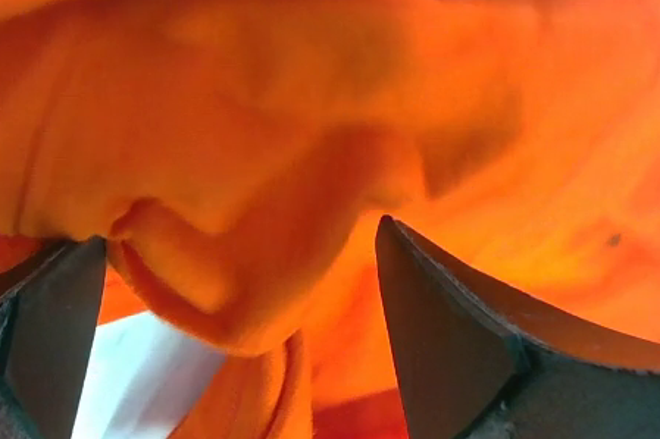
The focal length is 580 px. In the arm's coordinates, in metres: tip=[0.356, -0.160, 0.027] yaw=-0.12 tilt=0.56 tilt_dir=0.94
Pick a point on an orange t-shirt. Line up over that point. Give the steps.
Orange t-shirt: pixel (209, 104)
Where the gripper would land: (238, 237)
Offset right in the image ≈ -0.005 m
Offset up in the image ≈ 0.036 m
Image right, in the arm's axes = (cos(yaw), sin(yaw)) = (cos(-0.12), sin(-0.12)) = (0.993, -0.120)
Image up, in the arm's axes = (-sin(yaw), cos(yaw)) = (0.120, 0.993)
Move = offset right * image right + offset up * image up = -0.005 * (0.993, -0.120) + 0.036 * (0.120, 0.993) = (-0.001, 0.036) m
Goal = tip + move = (0.356, -0.160) + (-0.001, 0.036) = (0.355, -0.124) m
Distance to move = sqrt((-0.001)^2 + 0.036^2) = 0.036 m
Lined up before the move (within 0.02 m)? 0.036 >= 0.02, so no
